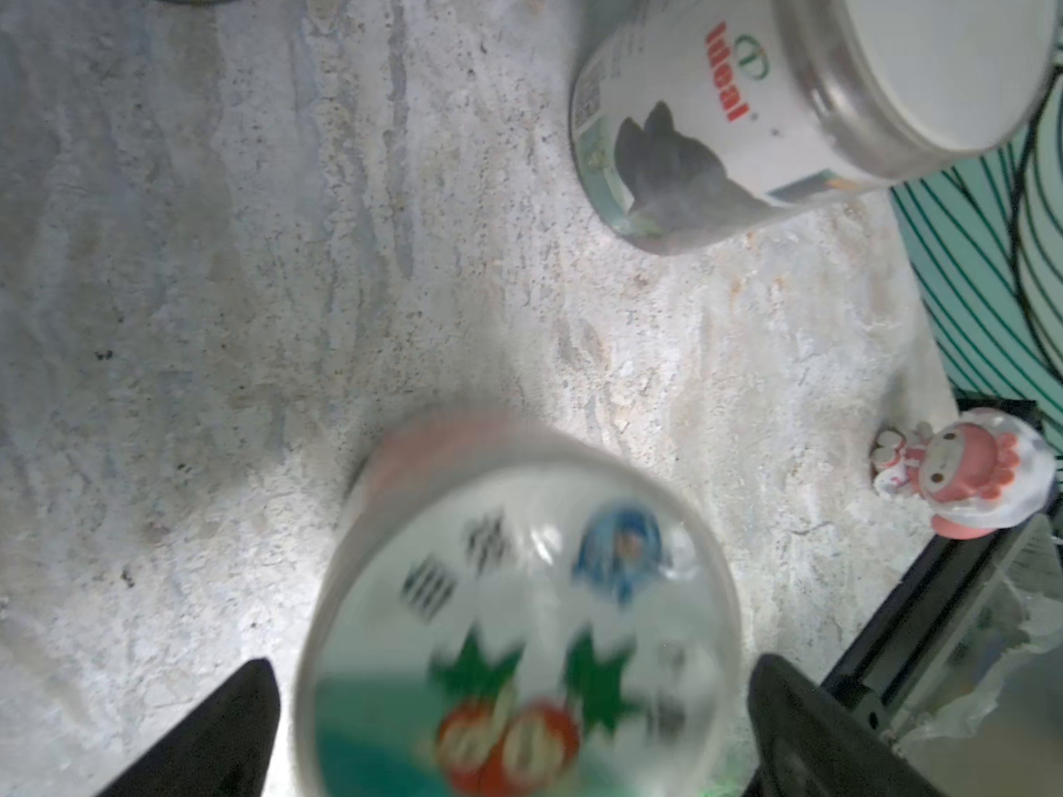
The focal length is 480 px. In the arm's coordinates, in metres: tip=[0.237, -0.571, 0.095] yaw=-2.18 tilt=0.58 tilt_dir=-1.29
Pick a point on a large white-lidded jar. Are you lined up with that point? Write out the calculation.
Large white-lidded jar: at (775, 91)
Going straight down, the gripper lands at: (428, 551)
Gap right in the picture ≈ 0.065 m
Gap up in the picture ≈ 0.118 m
Picture right, in the arm's axes = (cos(yaw), sin(yaw)) = (cos(-2.18), sin(-2.18)) = (-0.572, -0.820)
Picture up, in the arm's axes = (-sin(yaw), cos(yaw)) = (0.820, -0.572)
Move = gap right × picture right + gap up × picture up = 0.065 × (-0.572, -0.820) + 0.118 × (0.820, -0.572) = (0.060, -0.121) m
New position = tip + move = (0.237, -0.571) + (0.060, -0.121) = (0.297, -0.692) m
Distance to move = √(0.060² + (-0.121)²) = 0.135 m
Lined up (within 0.02 m)? 0.135 ≥ 0.02, so no
